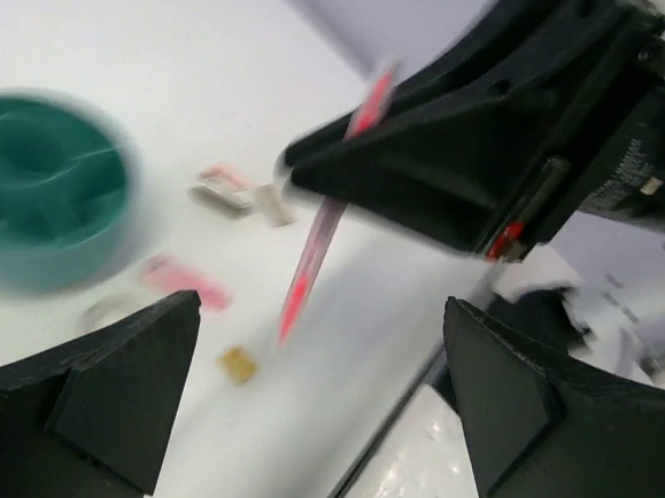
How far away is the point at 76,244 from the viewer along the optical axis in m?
0.330

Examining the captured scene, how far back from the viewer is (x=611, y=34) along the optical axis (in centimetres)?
13.4

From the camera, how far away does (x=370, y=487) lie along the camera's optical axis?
16.88 inches

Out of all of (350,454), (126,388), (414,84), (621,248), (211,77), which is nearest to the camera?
(126,388)

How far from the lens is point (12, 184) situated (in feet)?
1.044

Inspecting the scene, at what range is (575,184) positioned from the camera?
0.160m

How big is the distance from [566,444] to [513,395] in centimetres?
2.0

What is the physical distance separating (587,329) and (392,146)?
386 mm

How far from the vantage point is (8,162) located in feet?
1.085

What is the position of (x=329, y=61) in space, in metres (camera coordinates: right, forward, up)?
(-0.005, 0.728, 0.302)

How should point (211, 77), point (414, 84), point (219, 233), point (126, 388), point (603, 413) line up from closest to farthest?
point (603, 413) → point (126, 388) → point (414, 84) → point (219, 233) → point (211, 77)

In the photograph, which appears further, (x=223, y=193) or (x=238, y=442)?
(x=223, y=193)

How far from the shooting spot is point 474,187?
0.167 metres

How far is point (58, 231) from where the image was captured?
0.355m

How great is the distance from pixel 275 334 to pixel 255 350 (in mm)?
27

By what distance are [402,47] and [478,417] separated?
74.4 cm

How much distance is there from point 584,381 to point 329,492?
0.397m

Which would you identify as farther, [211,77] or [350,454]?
[211,77]

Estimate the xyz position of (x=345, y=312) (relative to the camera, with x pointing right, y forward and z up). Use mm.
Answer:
(14, 513, -73)

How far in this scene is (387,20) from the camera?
2.425 feet

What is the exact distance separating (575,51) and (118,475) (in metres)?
0.168

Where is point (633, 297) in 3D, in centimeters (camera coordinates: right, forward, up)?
(29.2, 43.0, -4.7)
